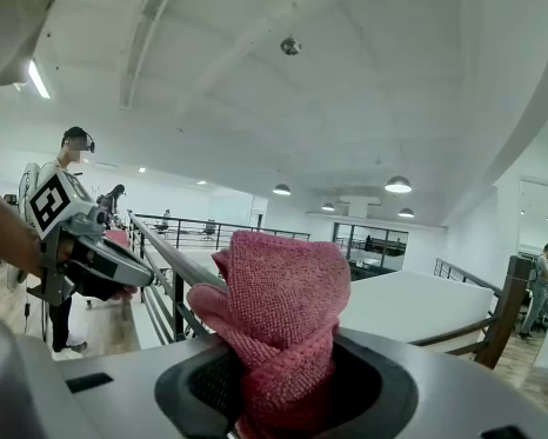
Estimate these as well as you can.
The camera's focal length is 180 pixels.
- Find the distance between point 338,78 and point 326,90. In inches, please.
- Around 13.4in.
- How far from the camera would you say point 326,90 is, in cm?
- Its depth is about 282.7cm.
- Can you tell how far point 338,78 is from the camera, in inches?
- Around 98.9in.
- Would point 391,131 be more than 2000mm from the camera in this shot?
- Yes.
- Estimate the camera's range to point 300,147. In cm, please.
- About 483.8cm.
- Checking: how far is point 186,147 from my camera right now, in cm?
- Close to 463.4cm.
